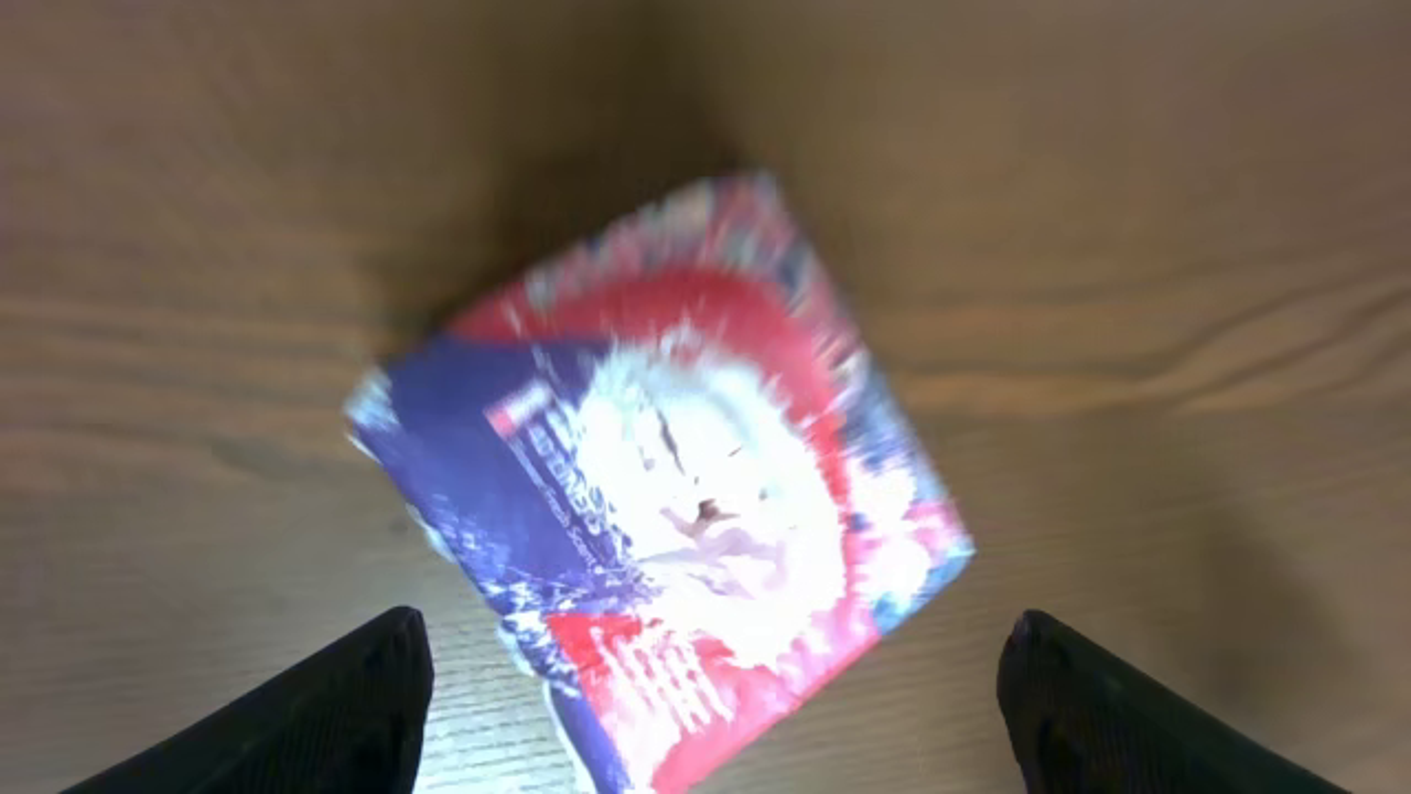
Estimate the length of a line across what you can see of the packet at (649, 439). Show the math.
Actual span ≈ 12.3 cm
Endpoints: (536, 269), (816, 692)
Span in the image = √((816 - 536)² + (692 - 269)²) = 507 px
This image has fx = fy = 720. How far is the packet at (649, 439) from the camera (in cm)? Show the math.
Distance from the camera = focal length × actual span / span in the image = 720 × 12.3 / 507 = 17.5 cm
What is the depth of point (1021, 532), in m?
0.264
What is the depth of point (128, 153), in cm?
18.8
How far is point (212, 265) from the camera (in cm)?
19.4
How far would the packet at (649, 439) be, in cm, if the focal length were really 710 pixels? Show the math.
Distance from the camera = focal length × actual span / span in the image = 710 × 12.3 / 507 = 17.2 cm
